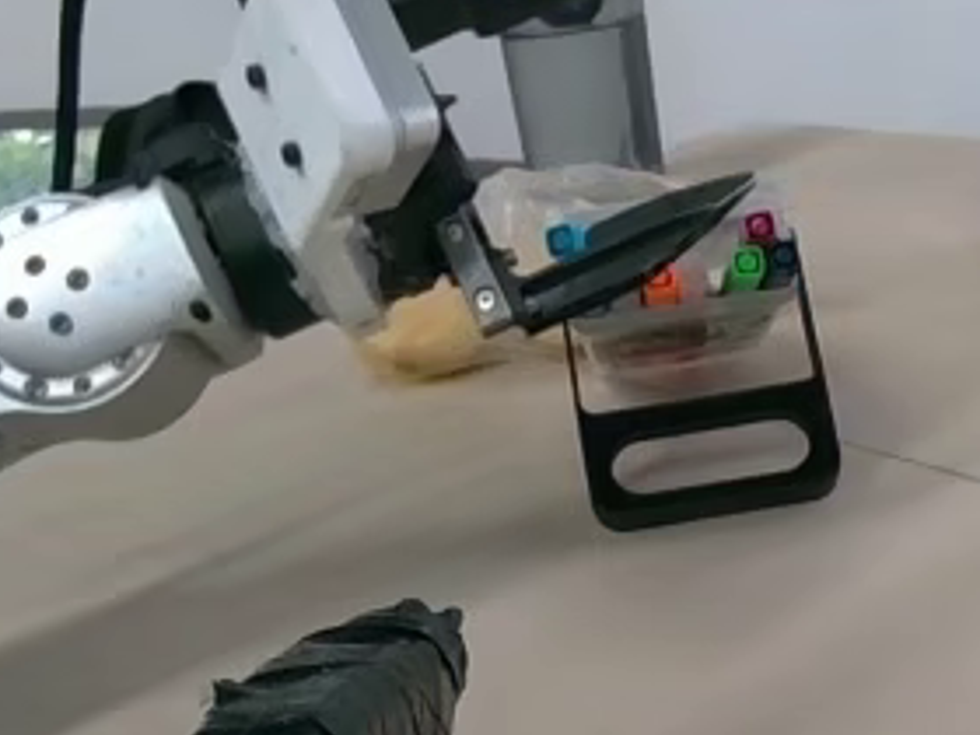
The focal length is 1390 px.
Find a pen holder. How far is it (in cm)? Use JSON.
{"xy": [712, 358], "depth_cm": 41.9}
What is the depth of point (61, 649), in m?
0.40
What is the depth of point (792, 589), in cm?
37.1
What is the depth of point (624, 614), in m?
0.37
